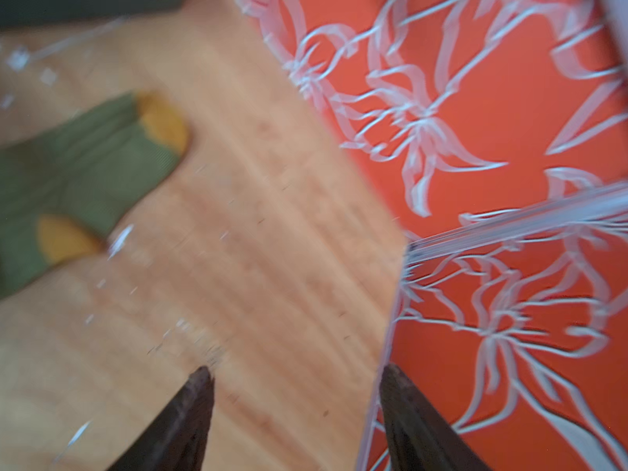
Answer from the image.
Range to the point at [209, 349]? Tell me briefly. The point at [209, 349] has a depth from the camera of 10.3 in.
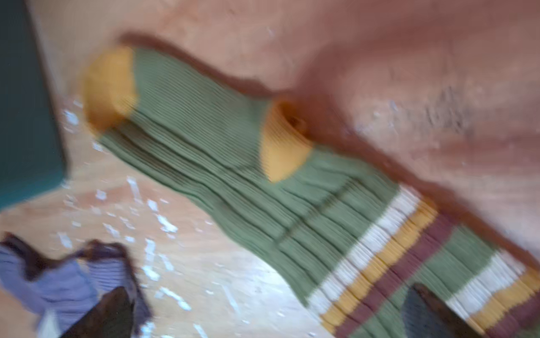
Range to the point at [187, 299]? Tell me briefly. The point at [187, 299] has a depth from the camera of 9.7 in.
